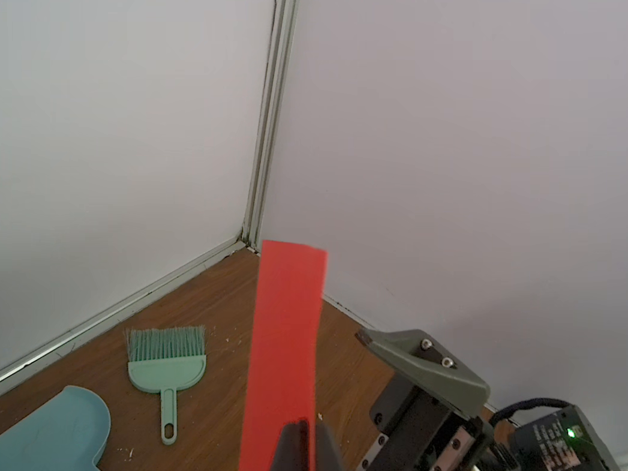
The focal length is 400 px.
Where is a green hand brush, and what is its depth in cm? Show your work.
Position in the image: (165, 354)
Endpoints: (165, 329), (172, 443)
Span in the image = √((172 - 165)² + (443 - 329)²) = 114 px
True span ≈ 17.0 cm
Depth = focal length · true span / span in the image = 400 · 17.0 / 114 = 59.6 cm
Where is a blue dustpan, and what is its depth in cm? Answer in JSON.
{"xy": [42, 459], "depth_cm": 50.7}
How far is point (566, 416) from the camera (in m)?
0.276
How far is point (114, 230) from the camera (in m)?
0.656
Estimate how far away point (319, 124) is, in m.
0.773
